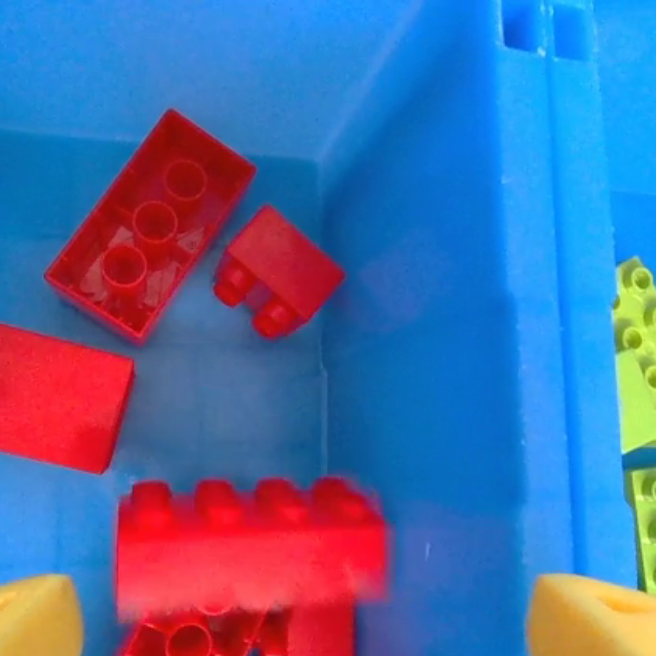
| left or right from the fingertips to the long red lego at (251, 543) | left |
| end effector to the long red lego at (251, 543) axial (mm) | 40 |
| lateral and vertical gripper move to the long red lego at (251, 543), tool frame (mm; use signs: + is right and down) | -12, 22 |
